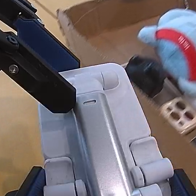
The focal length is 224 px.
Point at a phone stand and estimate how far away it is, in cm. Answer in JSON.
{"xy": [104, 135], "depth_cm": 11.4}
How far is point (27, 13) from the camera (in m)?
0.145
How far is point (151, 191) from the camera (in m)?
0.099
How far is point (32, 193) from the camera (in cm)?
9.0
